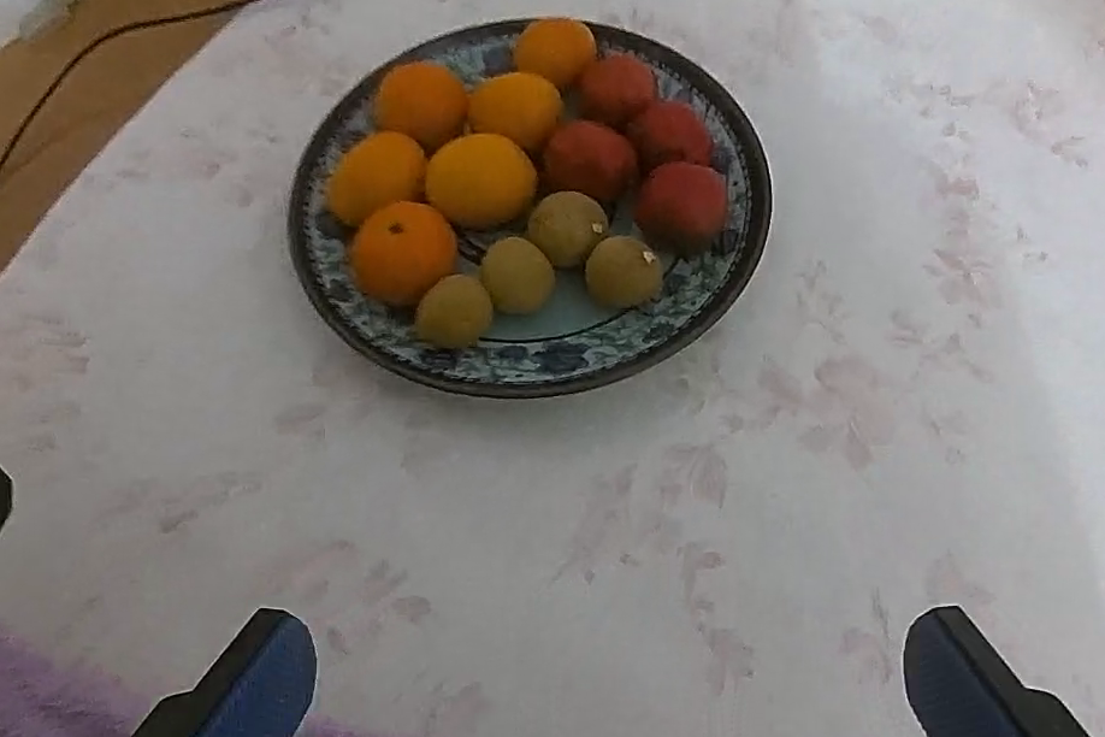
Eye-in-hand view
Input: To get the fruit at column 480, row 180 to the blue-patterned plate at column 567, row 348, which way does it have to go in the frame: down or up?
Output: Down.
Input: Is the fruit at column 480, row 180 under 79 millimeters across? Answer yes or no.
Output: Yes.
